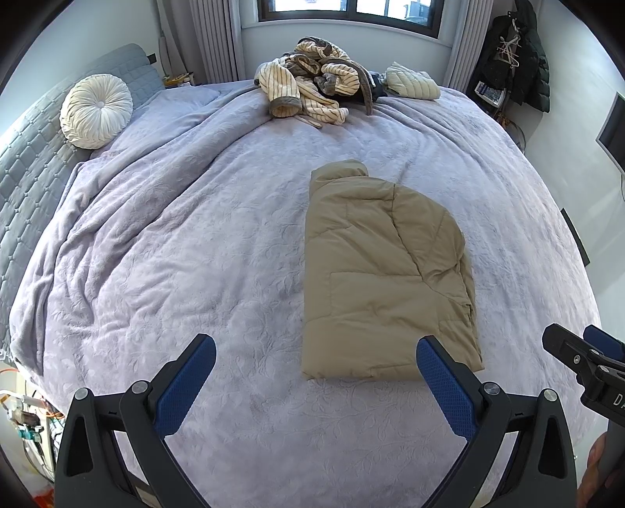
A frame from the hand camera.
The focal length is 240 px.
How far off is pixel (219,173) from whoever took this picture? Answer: Its depth is about 611 mm.
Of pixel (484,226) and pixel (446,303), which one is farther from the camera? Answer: It's pixel (484,226).
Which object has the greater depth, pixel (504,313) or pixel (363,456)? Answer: I think pixel (504,313).
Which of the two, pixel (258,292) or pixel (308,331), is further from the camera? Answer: The more distant is pixel (258,292).
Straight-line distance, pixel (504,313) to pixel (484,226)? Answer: Straight line: 238 mm.
